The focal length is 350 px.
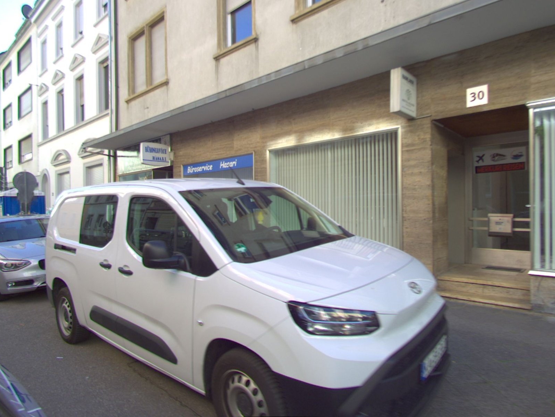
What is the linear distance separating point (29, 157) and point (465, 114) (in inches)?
950

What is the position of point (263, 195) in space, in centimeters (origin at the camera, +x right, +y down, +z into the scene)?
(-12, -11, 307)

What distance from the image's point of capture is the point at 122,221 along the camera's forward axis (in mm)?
3065

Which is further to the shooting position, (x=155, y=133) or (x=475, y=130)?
(x=155, y=133)

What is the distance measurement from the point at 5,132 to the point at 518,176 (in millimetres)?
30368

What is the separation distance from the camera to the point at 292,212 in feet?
9.97

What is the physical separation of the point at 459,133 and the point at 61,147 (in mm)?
17405

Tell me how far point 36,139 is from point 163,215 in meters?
21.4

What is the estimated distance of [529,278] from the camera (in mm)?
5806

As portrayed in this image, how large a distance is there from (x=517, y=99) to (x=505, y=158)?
6.35ft

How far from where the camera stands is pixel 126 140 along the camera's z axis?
35.7ft

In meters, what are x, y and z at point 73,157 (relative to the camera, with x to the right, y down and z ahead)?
(-9.21, -2.23, 15.70)

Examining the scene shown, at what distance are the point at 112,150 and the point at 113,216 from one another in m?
10.8

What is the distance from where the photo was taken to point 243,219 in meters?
2.58

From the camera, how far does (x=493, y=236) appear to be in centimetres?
749

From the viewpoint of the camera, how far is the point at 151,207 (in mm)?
3085

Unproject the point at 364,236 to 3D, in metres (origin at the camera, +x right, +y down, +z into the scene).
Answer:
(0.75, 0.24, 3.00)

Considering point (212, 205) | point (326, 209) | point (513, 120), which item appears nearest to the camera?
point (212, 205)

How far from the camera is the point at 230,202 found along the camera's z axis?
8.85ft

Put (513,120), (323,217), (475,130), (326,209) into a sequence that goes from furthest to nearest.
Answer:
(475,130) > (513,120) > (326,209) > (323,217)

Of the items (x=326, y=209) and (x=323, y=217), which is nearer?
(x=323, y=217)

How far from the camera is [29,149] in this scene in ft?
69.0

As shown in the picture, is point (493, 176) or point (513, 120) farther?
point (493, 176)
